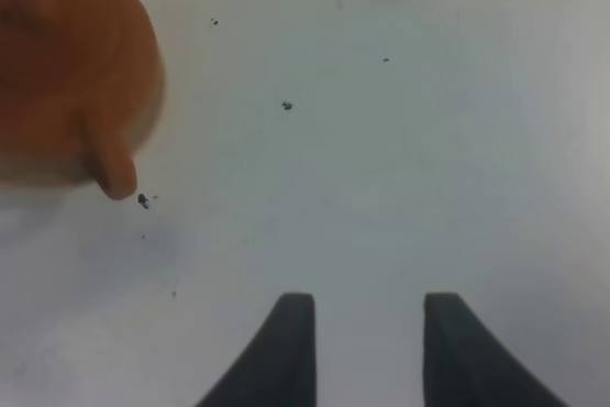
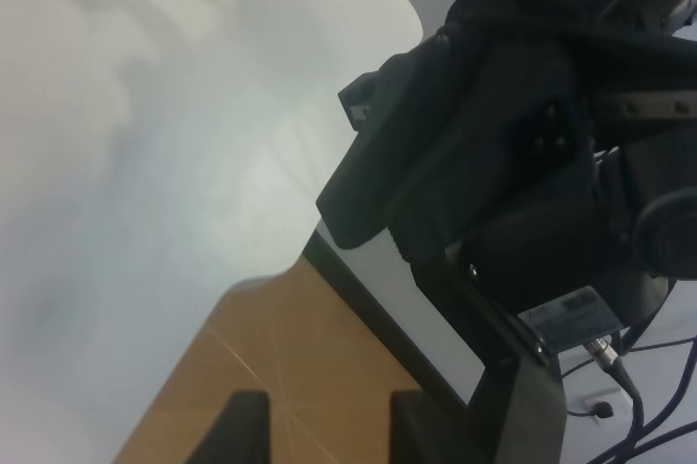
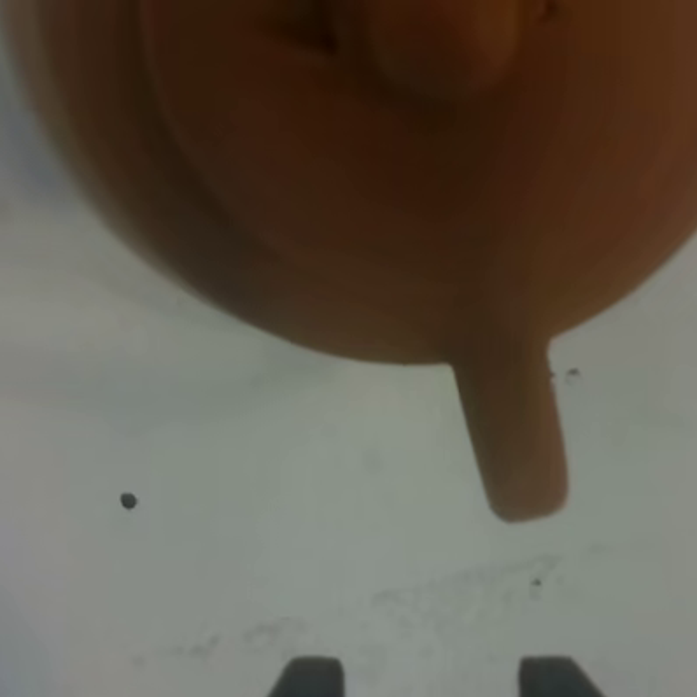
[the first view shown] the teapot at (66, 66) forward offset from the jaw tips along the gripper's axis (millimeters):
137
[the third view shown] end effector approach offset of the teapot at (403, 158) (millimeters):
6
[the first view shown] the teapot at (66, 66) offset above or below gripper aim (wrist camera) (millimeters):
7 up
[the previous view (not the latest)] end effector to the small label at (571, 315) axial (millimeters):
284
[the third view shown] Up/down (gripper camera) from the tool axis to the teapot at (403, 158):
up
